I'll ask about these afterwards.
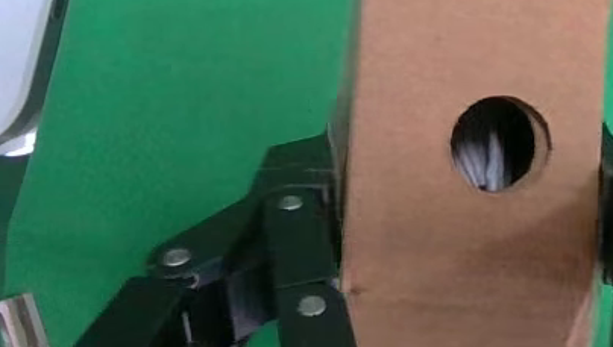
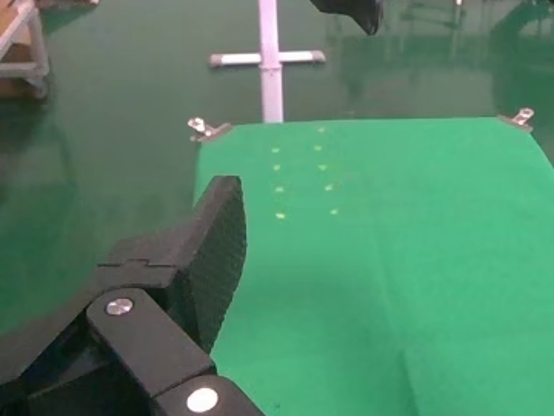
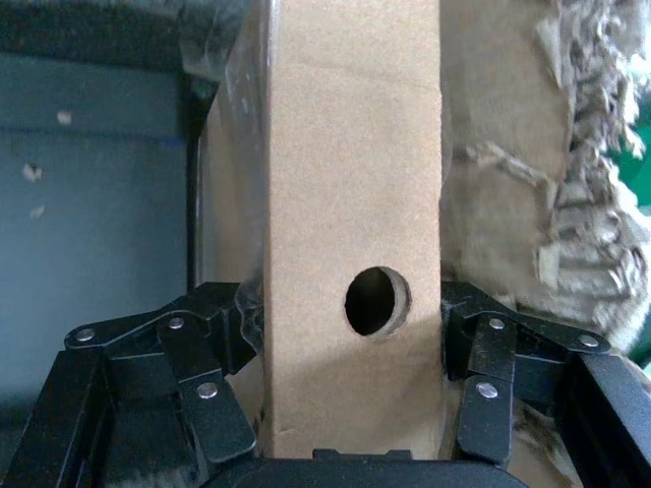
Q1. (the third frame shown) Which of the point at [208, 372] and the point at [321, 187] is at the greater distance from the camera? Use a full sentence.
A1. Of the two, the point at [208, 372] and the point at [321, 187], the farther is the point at [321, 187].

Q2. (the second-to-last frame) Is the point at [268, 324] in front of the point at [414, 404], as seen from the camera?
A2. No

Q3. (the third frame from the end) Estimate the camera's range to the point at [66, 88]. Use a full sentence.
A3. Seen from the camera, the point at [66, 88] lies at a depth of 434 millimetres.

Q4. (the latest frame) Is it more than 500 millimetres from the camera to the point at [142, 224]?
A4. No

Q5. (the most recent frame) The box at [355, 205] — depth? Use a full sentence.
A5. The distance from the camera to the box at [355, 205] is 117 millimetres.

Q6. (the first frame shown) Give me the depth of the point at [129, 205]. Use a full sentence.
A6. Measured from the camera, the point at [129, 205] is 427 millimetres away.

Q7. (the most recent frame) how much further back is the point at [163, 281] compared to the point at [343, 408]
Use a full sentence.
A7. The difference in camera distance, the point at [163, 281] minus the point at [343, 408], is 209 millimetres.

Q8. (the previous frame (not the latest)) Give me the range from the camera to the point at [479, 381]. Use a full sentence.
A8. The camera sees the point at [479, 381] at a depth of 770 millimetres.

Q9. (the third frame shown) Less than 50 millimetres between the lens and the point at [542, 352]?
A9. No

